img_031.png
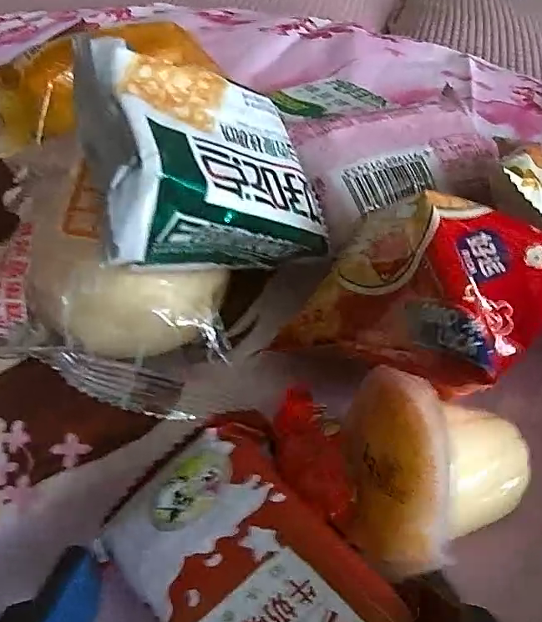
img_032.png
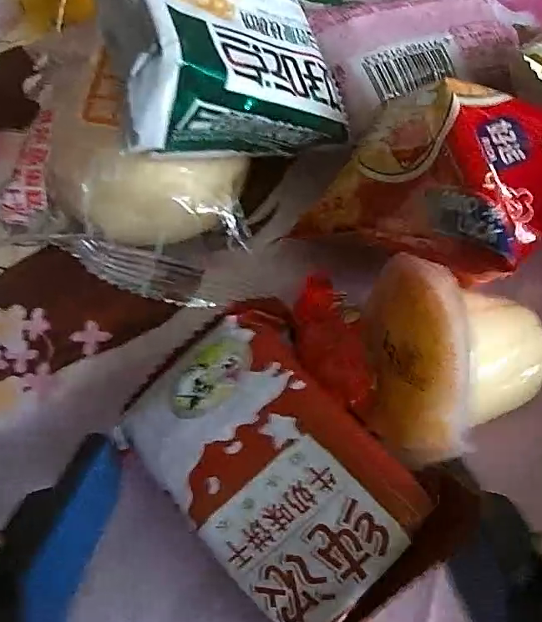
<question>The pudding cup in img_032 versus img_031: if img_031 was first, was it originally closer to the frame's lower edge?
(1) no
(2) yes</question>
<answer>(2) yes</answer>
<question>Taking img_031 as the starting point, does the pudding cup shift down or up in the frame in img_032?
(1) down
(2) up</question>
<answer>(2) up</answer>
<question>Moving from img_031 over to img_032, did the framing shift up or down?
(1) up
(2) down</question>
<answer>(2) down</answer>
